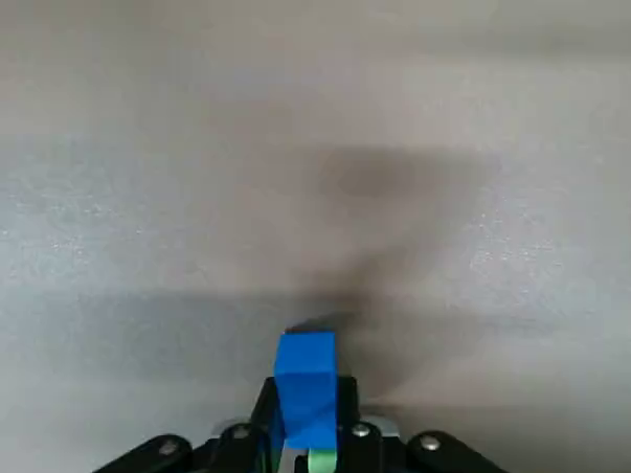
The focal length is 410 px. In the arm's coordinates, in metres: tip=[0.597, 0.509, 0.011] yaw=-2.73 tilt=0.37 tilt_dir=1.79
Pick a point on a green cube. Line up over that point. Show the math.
Green cube: at (319, 471)
Where the gripper would land: (314, 394)
Offset right in the image ≈ 0.004 m
Offset up in the image ≈ -0.011 m
Image right, in the arm's axes = (cos(yaw), sin(yaw)) = (cos(-2.73), sin(-2.73)) = (-0.916, -0.400)
Image up, in the arm's axes = (-sin(yaw), cos(yaw)) = (0.400, -0.916)
Move = offset right · image right + offset up · image up = 0.004 · (-0.916, -0.400) + (-0.011) · (0.400, -0.916) = (-0.008, 0.008) m
Target = tip + move = (0.597, 0.509) + (-0.008, 0.008) = (0.589, 0.517) m
Distance to move = √((-0.008)² + 0.008²) = 0.011 m
Lined up already (within 0.02 m)? 0.011 < 0.02, so yes
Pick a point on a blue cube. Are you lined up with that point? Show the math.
Blue cube: at (307, 382)
Where the gripper would land: (314, 394)
Offset right in the image ≈ 0.001 m
Offset up in the image ≈ 0.028 m
Image right, in the arm's axes = (cos(yaw), sin(yaw)) = (cos(-2.73), sin(-2.73)) = (-0.916, -0.400)
Image up, in the arm's axes = (-sin(yaw), cos(yaw)) = (0.400, -0.916)
Move = offset right · image right + offset up · image up = 0.001 · (-0.916, -0.400) + 0.028 · (0.400, -0.916) = (0.010, -0.026) m
Target = tip + move = (0.597, 0.509) + (0.010, -0.026) = (0.607, 0.483) m
Distance to move = √(0.010² + (-0.026)²) = 0.028 m
Lined up (within 0.02 m)? 0.028 ≥ 0.02, so no
